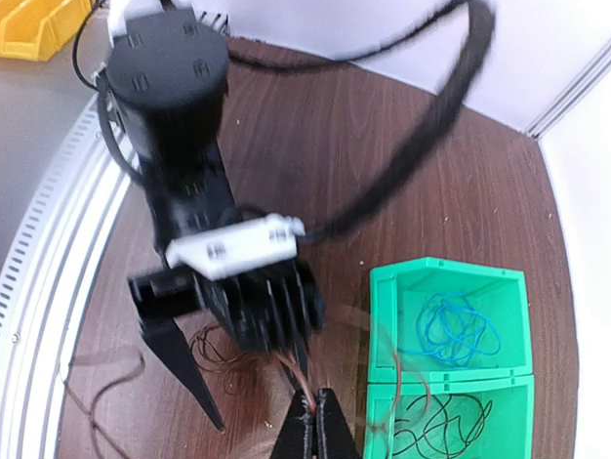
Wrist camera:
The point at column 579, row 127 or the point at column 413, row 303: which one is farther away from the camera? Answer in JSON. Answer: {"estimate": "point at column 579, row 127"}
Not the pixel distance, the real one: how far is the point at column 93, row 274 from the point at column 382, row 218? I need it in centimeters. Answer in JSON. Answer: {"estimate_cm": 35}
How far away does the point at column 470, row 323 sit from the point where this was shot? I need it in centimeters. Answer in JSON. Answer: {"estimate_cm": 37}
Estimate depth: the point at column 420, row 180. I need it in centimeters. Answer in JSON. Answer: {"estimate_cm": 45}
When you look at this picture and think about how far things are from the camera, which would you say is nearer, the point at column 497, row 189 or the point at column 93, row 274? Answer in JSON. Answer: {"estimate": "point at column 93, row 274"}
